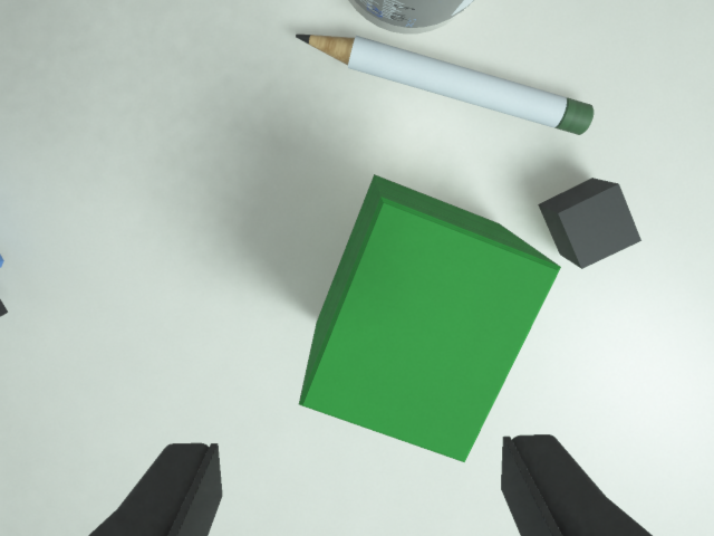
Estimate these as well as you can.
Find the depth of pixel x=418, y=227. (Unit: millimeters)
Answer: 157
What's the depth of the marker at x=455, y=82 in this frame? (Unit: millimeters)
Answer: 208
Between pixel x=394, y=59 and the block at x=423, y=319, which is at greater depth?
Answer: pixel x=394, y=59
